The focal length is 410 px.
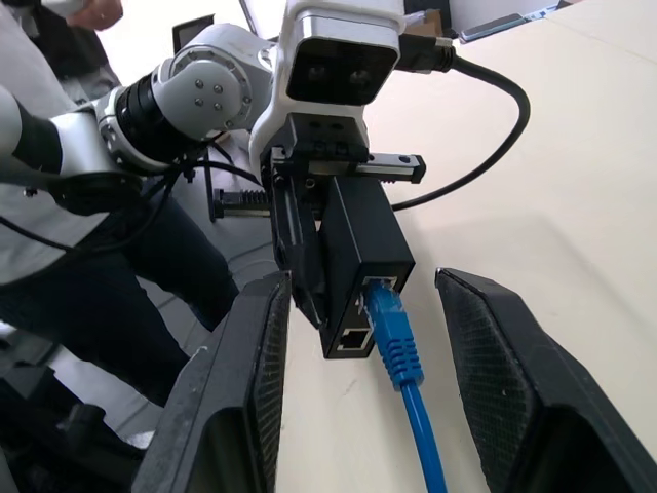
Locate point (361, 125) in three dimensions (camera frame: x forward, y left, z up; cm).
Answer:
(18.6, -1.8, 5.5)

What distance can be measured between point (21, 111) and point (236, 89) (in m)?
0.138

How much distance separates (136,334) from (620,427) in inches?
30.91

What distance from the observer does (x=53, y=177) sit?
27.1cm

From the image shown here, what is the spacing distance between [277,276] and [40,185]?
10.30 inches

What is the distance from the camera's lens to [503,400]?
66 millimetres

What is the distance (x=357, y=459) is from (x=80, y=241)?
519 mm

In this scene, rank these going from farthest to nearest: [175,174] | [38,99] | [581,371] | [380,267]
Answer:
[38,99] > [175,174] > [380,267] > [581,371]

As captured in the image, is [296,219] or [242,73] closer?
[296,219]

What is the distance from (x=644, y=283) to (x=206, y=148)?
0.288 metres

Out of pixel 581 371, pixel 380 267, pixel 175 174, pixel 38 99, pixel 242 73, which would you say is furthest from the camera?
pixel 38 99

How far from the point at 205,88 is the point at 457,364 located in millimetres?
211

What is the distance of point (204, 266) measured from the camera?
882mm

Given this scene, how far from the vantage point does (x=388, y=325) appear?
117 mm

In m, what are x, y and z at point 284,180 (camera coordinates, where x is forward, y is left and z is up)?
(0.174, 0.017, 0.028)

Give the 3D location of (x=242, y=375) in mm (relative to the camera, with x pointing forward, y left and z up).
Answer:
(62, 12, -20)

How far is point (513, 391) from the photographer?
0.207 ft

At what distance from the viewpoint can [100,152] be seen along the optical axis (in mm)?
276

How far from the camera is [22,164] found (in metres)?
0.251

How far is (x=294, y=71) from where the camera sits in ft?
0.499

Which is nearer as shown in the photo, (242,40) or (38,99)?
(242,40)

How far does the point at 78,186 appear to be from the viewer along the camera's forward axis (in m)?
0.278

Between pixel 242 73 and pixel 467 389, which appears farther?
pixel 242 73
